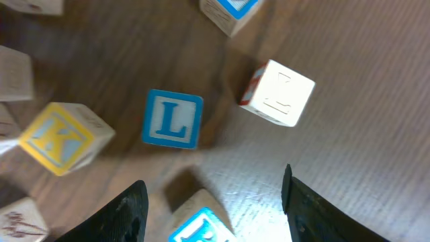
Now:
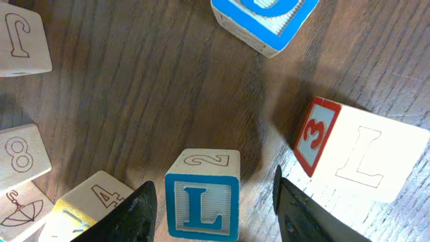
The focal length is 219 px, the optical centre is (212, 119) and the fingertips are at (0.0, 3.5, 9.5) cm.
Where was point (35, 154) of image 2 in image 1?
[25, 79]
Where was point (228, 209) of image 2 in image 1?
[191, 122]
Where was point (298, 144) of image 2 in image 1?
[243, 97]
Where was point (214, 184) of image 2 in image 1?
[184, 100]
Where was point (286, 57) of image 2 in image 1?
[241, 40]
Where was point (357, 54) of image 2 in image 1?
[285, 46]
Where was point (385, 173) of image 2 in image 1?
[291, 104]
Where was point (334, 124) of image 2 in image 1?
[264, 70]
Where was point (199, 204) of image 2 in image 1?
[170, 116]
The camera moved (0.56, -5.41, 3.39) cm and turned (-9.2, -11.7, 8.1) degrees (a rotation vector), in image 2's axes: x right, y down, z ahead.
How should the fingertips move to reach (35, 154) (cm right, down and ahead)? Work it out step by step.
Match in image 1: (25, 79)
Lens distortion: small
Corrected for the turn = (25, 79) rotated by (9.2, 11.7, -8.1) degrees = (82, 71)
Disparity in y = 71 - 154 = -83 px
Pixels from centre = 71 - 119 = -48 px
Depth = (focal length × move down - pixels from centre × move ahead) / disparity = (219 × (-5.41) - (-48) × 3.39) / (-83) = (-1184.79 - (-162.72)) / (-83) = -1022.07 / (-83) = 12.3 cm
Right of the camera ≈ -10.1 cm
Down from the camera ≈ 2.0 cm
Offset = (right, down, depth) - fingertips = (-10.1, 2.0, 12.3) - (0.0, 3.5, 9.5) = (-10.1, -1.5, 2.8) cm
Would the fingertips close on that exact spot? no
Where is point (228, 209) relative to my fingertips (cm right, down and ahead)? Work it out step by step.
Match in image 1: (191, 122)
Lens distortion: small
Corrected for the turn = (191, 122) rotated by (9.2, 11.7, -8.1) degrees = (234, 86)
Disparity in y = 86 - 209 = -123 px
Pixels from centre = 86 - 119 = -33 px
Depth = (focal length × move down - pixels from centre × move ahead) / disparity = (219 × (-5.41) - (-33) × 3.39) / (-123) = (-1184.79 - (-111.87)) / (-123) = -1072.92 / (-123) = 8.7 cm
Right of the camera = (x - centre x) × depth / focal length = (228 - 212) × 8.7 / 219 = 0.6 cm
Down from the camera = (y - centre y) × depth / focal length = (209 - 119) × 8.7 / 219 = 3.6 cm
Offset = (right, down, depth) - fingertips = (0.6, 3.6, 8.7) - (0.0, 3.5, 9.5) = (0.6, 0.1, -0.8) cm
Would the fingertips close on that exact spot? yes
